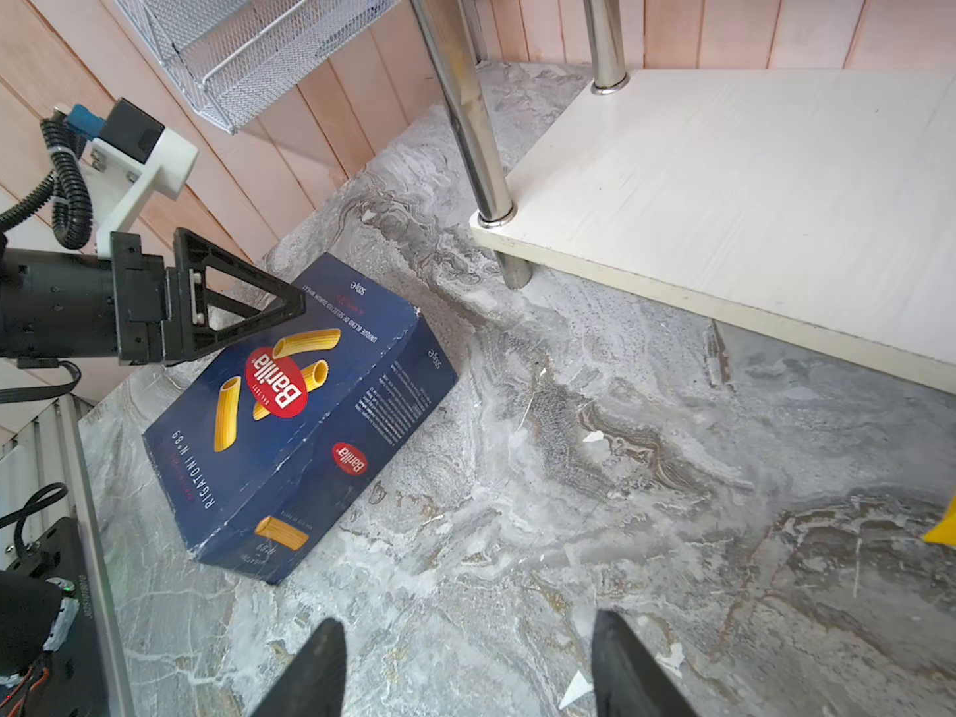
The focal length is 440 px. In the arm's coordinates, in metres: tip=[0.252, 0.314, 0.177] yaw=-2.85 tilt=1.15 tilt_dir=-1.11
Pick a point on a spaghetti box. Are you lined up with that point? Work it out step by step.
Spaghetti box: pixel (301, 410)
Spot straight below the gripper: (572, 697)
Error right in the picture ≈ -0.141 m
Error up in the picture ≈ 0.147 m
Picture right, in the arm's axes = (cos(yaw), sin(yaw)) = (cos(-2.85), sin(-2.85)) = (-0.958, -0.287)
Picture up, in the arm's axes = (-sin(yaw), cos(yaw)) = (0.287, -0.958)
Move = error right × picture right + error up × picture up = -0.141 × (-0.958, -0.287) + 0.147 × (0.287, -0.958) = (0.177, -0.100) m
Target = tip + move = (0.252, 0.314) + (0.177, -0.100) = (0.429, 0.214) m
Length of the move = √(0.177² + (-0.100)²) = 0.203 m
Lined up (within 0.02 m)? 0.203 ≥ 0.02, so no
